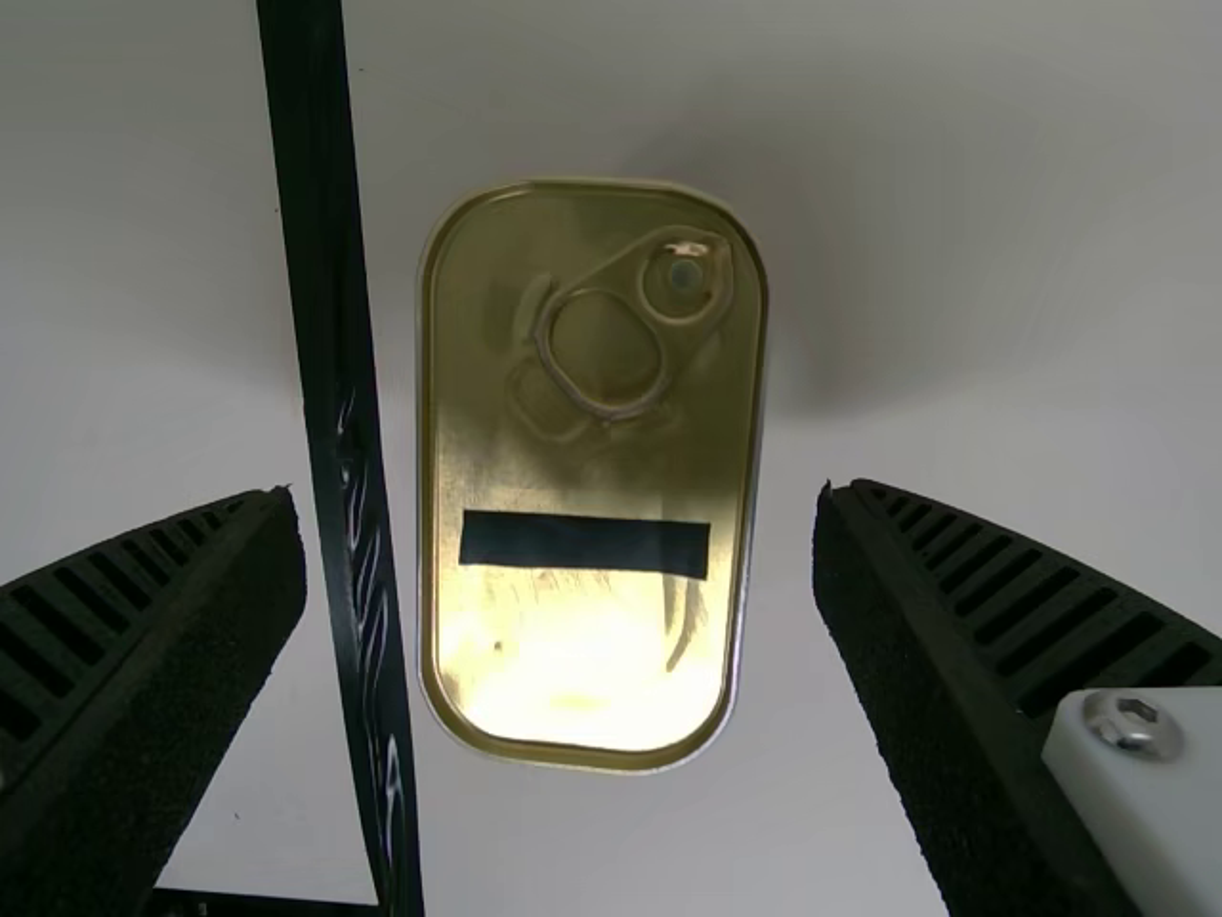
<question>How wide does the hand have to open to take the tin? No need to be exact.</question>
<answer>0.06 m</answer>
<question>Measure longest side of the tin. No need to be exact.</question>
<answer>0.10 m</answer>
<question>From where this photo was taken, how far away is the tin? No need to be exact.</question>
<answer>0.13 m</answer>
